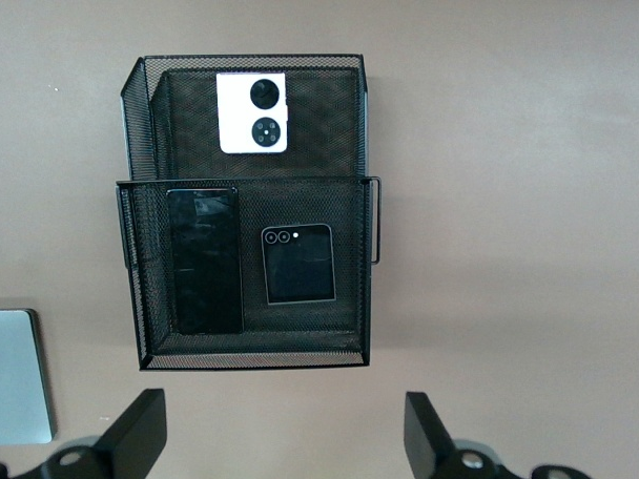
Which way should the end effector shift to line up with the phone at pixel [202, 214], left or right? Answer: left
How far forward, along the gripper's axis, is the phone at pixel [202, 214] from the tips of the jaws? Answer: 0.261 meters
